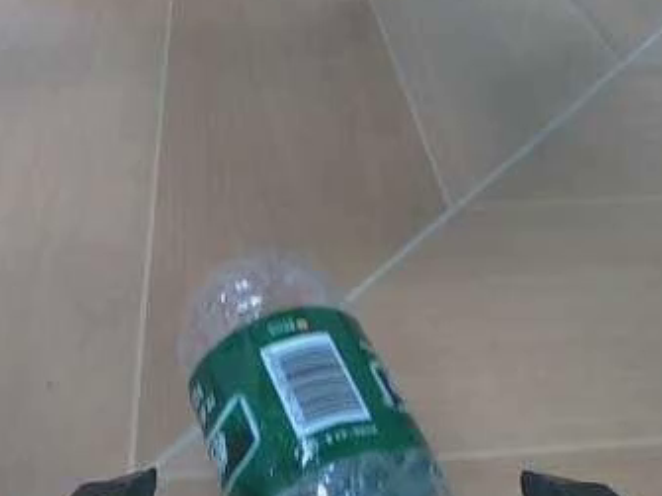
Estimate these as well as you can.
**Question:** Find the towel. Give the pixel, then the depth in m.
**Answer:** I'd need a view that shows the towel, and this one doesn't.

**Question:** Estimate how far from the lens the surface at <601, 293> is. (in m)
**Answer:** The camera is 0.332 meters from the surface at <601, 293>.

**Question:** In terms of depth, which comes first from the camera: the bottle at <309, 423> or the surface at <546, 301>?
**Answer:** The bottle at <309, 423>.

